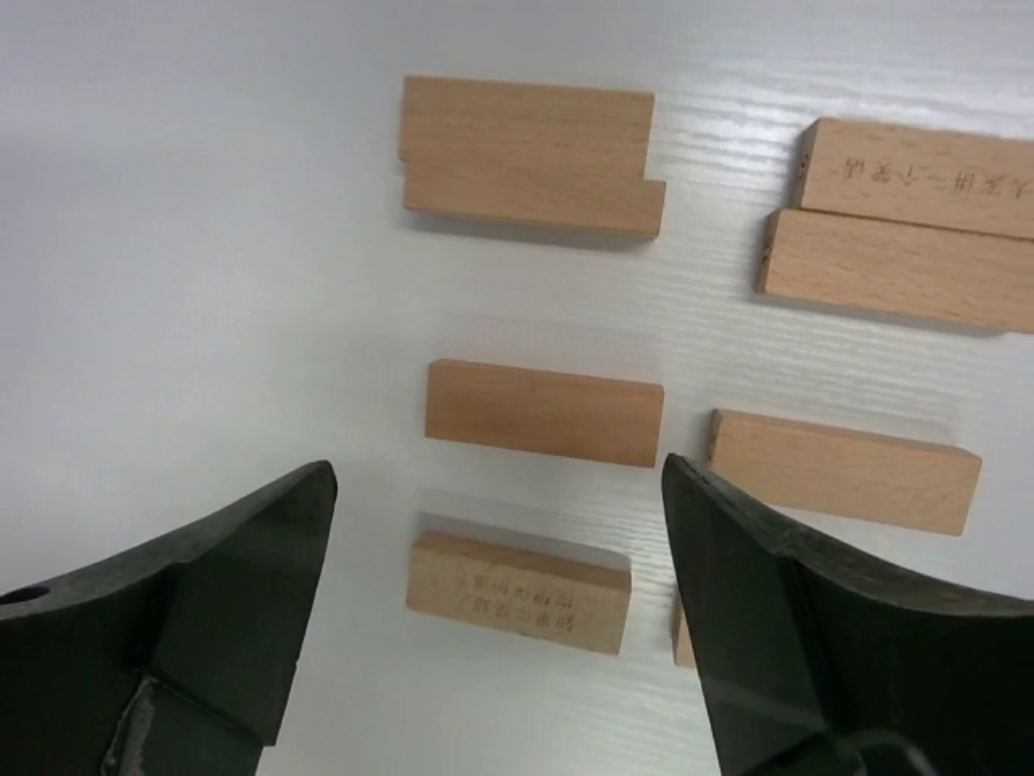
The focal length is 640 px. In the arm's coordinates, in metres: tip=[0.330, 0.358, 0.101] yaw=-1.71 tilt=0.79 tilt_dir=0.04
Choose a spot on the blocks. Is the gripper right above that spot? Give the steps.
Blocks: pixel (545, 413)
Going straight down, the gripper lands at: (535, 435)
Error right in the picture: about 0.003 m
Error up in the picture: about 0.007 m
Picture right, in the arm's axes = (cos(yaw), sin(yaw)) = (cos(-1.71), sin(-1.71)) = (-0.139, -0.990)
Picture up, in the arm's axes = (-sin(yaw), cos(yaw)) = (0.990, -0.139)
Move = error right * picture right + error up * picture up = 0.003 * (-0.139, -0.990) + 0.007 * (0.990, -0.139) = (0.007, -0.004) m
Goal = tip + move = (0.330, 0.358) + (0.007, -0.004) = (0.337, 0.354) m
Distance to move = sqrt(0.007^2 + (-0.004)^2) = 0.008 m
Lined up (within 0.02 m)? 0.008 < 0.02, so yes
